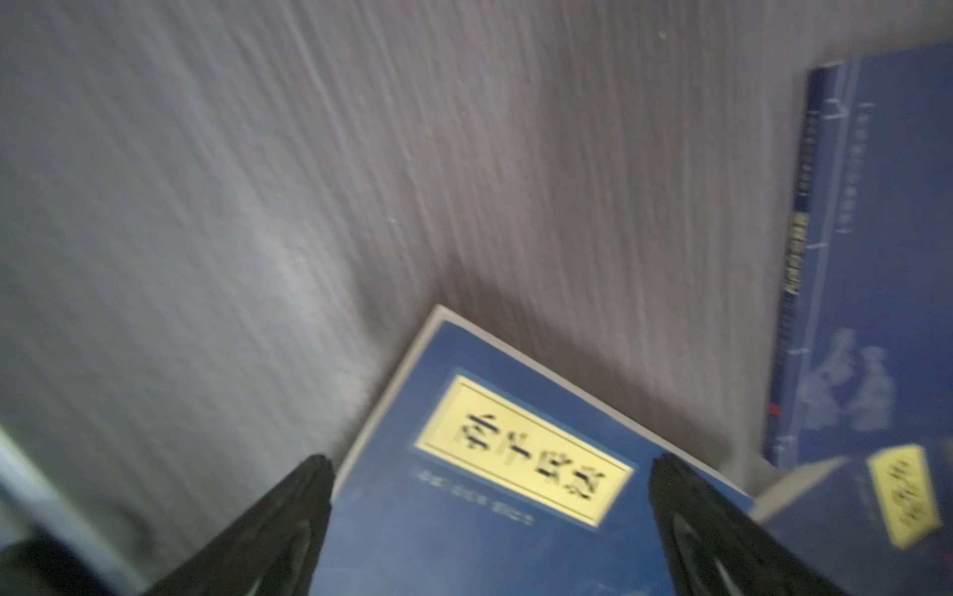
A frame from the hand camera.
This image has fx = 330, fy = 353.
Query: If you faced the camera, which of your ears, right or left, would be nearer to the book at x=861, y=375?
Result: left
Query: To set a sponge in the same half of the image as the book, should the robot put it in the right or left half?
Result: right
